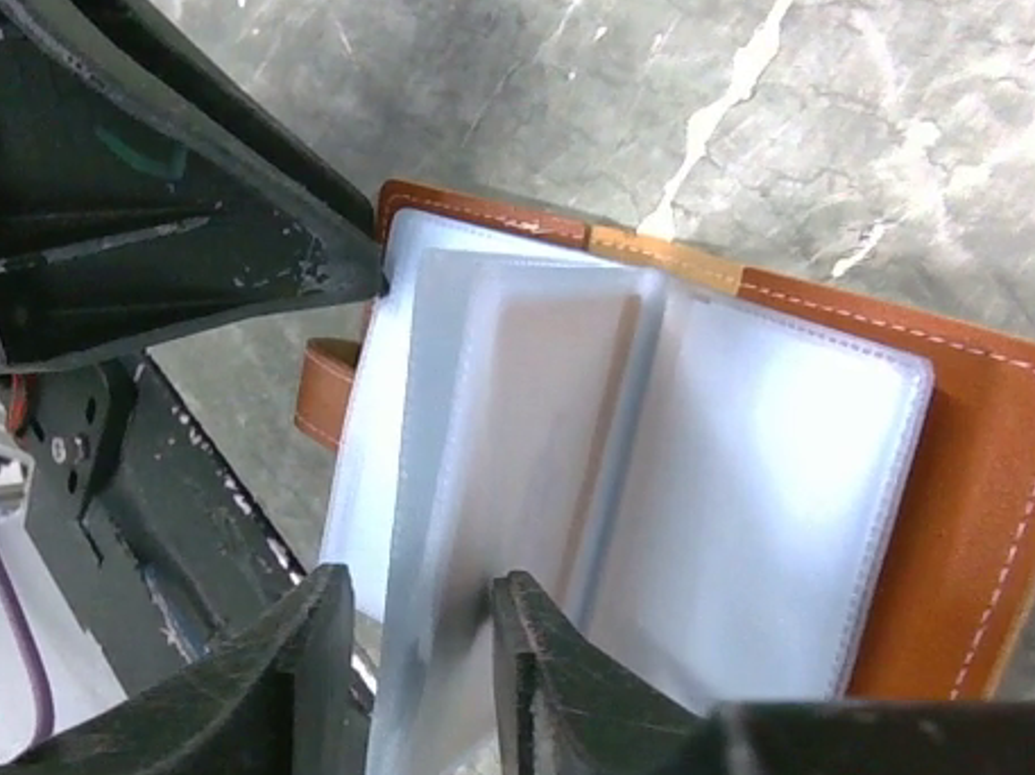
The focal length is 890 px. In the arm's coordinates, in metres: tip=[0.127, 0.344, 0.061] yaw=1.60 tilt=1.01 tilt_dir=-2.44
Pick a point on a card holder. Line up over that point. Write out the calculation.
Card holder: pixel (995, 508)
Going straight down, the gripper lands at: (612, 531)
Error right in the image ≈ 0.074 m
Error up in the image ≈ 0.017 m
Image right, in the arm's axes = (cos(yaw), sin(yaw)) = (cos(1.60), sin(1.60)) = (-0.029, 1.000)
Image up, in the arm's axes = (-sin(yaw), cos(yaw)) = (-1.000, -0.029)
Move = error right × image right + error up × image up = 0.074 × (-0.029, 1.000) + 0.017 × (-1.000, -0.029) = (-0.019, 0.074) m
Goal = tip + move = (0.127, 0.344) + (-0.019, 0.074) = (0.108, 0.418) m
Length of the move = √((-0.019)² + 0.074²) = 0.076 m
Lined up before moving (within 0.02 m)? 0.076 ≥ 0.02, so no
